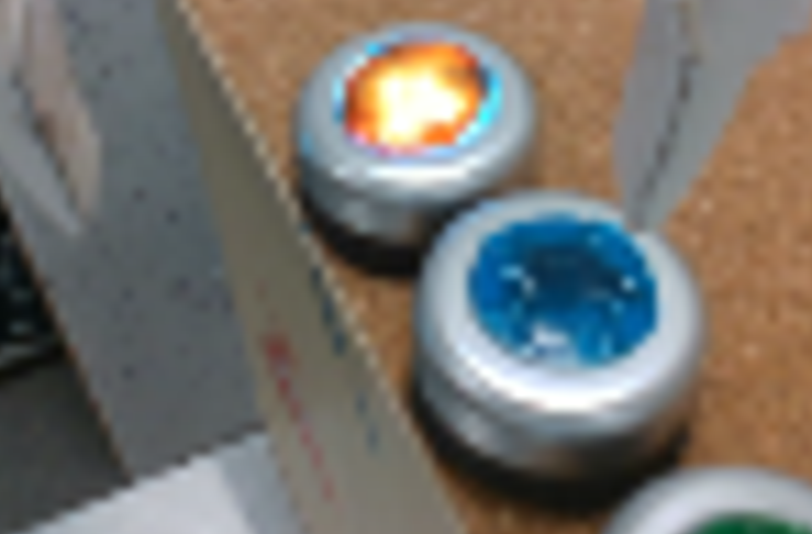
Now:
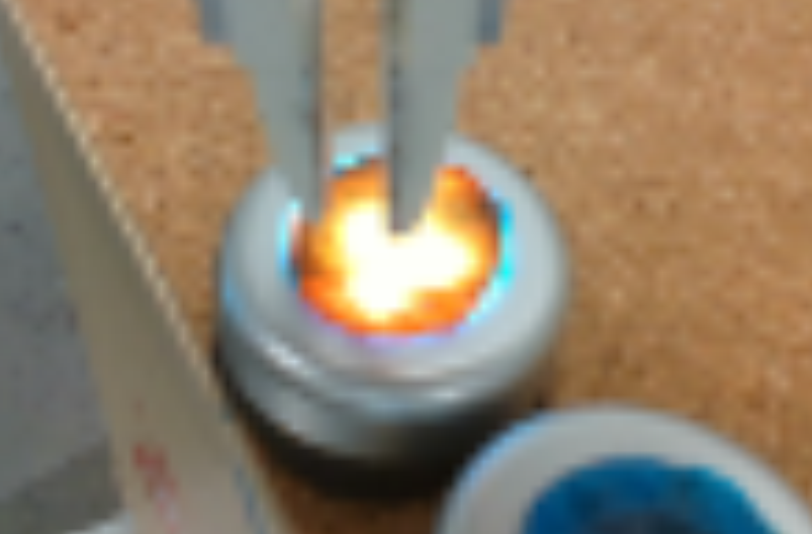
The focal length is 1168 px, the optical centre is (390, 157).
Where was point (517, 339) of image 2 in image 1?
[493, 156]
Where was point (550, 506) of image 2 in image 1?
[498, 243]
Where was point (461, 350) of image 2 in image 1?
[454, 162]
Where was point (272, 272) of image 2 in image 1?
[331, 121]
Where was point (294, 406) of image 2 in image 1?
[349, 206]
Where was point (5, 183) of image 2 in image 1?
[166, 176]
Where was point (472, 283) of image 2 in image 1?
[463, 120]
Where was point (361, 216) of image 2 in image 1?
[389, 80]
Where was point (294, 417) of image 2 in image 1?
[346, 211]
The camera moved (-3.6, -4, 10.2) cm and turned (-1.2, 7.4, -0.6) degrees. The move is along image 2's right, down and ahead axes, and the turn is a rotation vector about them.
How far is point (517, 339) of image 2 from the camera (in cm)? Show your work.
Same point in image 1: (493, 156)
Lens distortion: small
Corrected for the turn = (493, 156) rotated by (1.2, -7.4, 0.6) degrees = (342, 132)
Parallax in y = 132 - 339 = -207 px
Pixels from centre = 132 - 157 = -25 px
Depth = (focal length * move down - pixels from centre * move ahead) / parallax = (1168 * (-4) - (-25) * 10.2) / (-207) = (-4672 - (-255)) / (-207) = -4417 / (-207) = 21.3 cm
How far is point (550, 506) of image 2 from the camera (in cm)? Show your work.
Same point in image 1: (498, 243)
Lens distortion: small
Corrected for the turn = (498, 243) rotated by (1.2, -7.4, 0.6) degrees = (346, 218)
Parallax in y = 218 - 506 = -288 px
Pixels from centre = 218 - 157 = 61 px
Depth = (focal length * move down - pixels from centre * move ahead) / parallax = (1168 * (-4) - 61 * 10.2) / (-288) = (-4672 - 622.2) / (-288) = -5294.2 / (-288) = 18.4 cm
